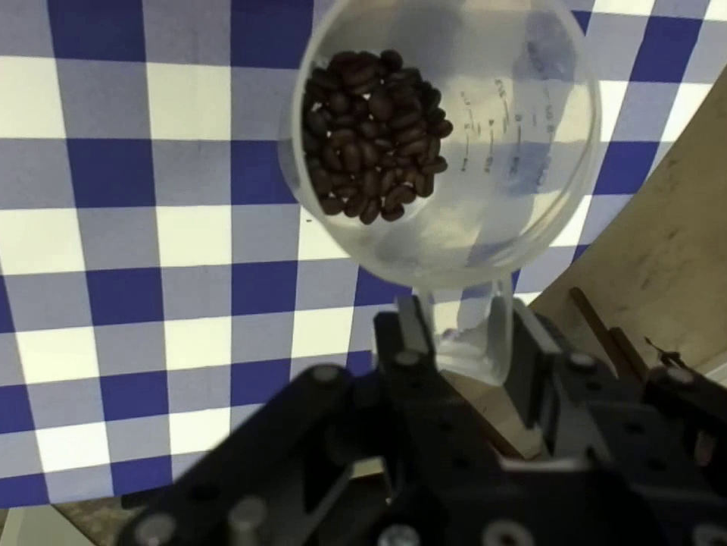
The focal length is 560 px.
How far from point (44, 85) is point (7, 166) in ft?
0.16

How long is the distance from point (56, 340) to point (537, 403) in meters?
0.32

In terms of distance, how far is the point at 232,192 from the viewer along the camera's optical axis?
33.4 cm

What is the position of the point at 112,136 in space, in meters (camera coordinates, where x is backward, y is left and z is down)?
(-0.301, 0.137, -0.075)

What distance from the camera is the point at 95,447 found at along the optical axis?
0.40 m

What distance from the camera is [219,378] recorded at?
0.40 metres

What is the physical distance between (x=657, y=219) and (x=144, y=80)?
65.25 inches

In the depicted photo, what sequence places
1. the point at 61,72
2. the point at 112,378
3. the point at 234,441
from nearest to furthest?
the point at 234,441 < the point at 61,72 < the point at 112,378

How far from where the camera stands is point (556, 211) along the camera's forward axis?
159 mm

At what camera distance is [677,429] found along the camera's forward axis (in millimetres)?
114

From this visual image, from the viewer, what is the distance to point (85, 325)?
1.146ft

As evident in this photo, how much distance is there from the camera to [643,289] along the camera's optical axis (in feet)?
5.82

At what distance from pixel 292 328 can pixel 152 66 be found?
19.0 cm

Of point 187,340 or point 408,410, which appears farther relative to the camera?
point 187,340

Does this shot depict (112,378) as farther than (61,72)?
Yes

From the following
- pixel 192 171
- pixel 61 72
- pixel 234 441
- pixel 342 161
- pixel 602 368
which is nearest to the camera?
pixel 234 441

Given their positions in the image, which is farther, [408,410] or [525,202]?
[525,202]

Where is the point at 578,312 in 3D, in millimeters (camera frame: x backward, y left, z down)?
(-1739, -667, 121)

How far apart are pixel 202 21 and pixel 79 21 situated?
2.32 inches

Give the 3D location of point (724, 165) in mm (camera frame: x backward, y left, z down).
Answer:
(-1597, -1024, -305)

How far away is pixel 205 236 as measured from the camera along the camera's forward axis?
343 millimetres

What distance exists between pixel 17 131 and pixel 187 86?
90mm

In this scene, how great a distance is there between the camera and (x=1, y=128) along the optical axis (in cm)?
28.4
